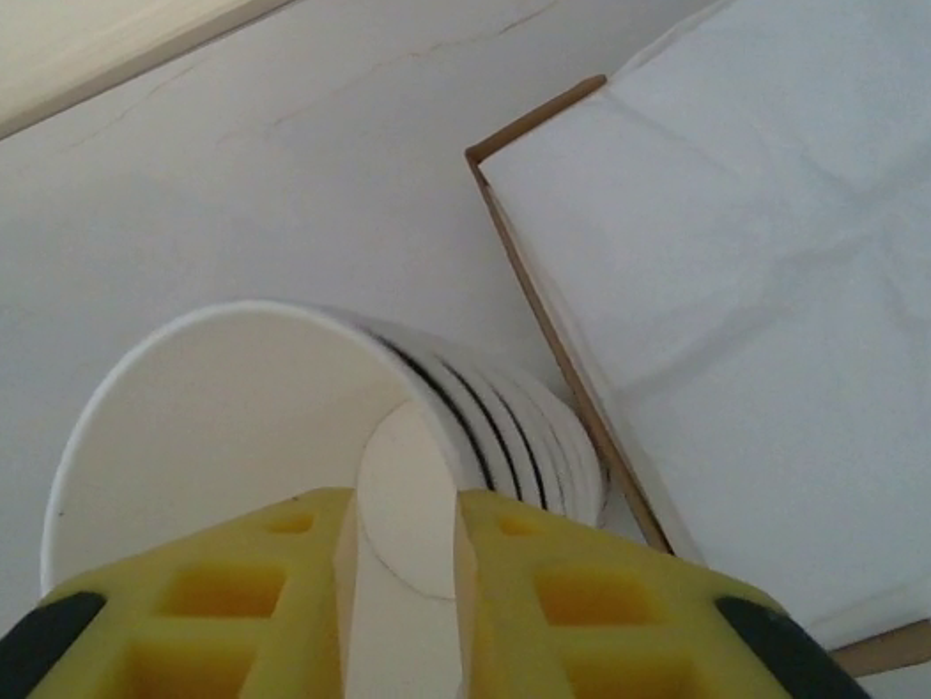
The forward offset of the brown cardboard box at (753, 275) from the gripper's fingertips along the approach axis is 14 cm.
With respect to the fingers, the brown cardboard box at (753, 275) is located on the right.
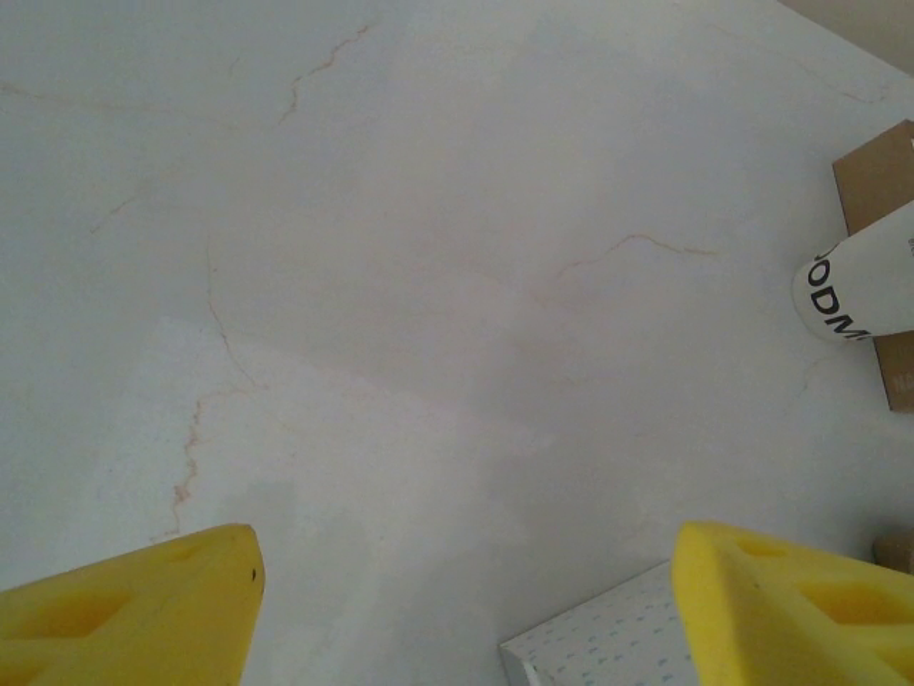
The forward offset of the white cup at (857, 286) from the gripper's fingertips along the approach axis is 26 cm.
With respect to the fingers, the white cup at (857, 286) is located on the right.
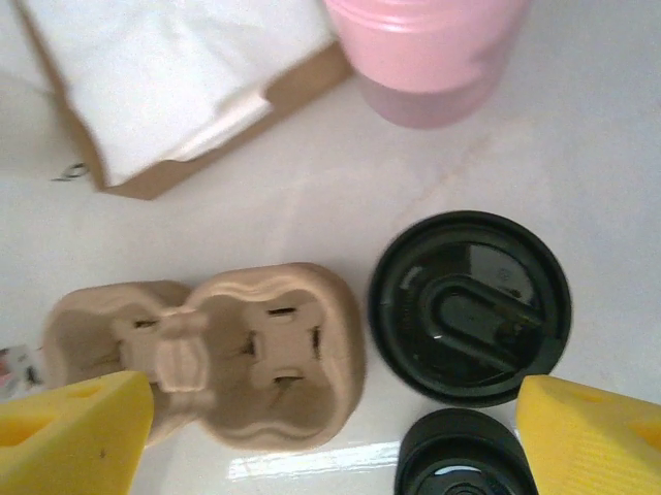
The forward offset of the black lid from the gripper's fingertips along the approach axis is 7 cm.
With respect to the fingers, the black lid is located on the right.
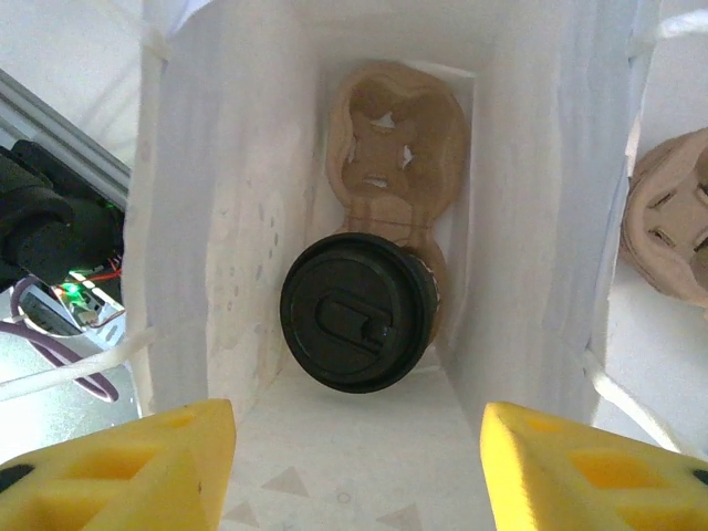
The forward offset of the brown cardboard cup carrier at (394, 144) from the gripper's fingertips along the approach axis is 28 cm.
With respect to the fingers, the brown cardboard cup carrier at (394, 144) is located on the right.
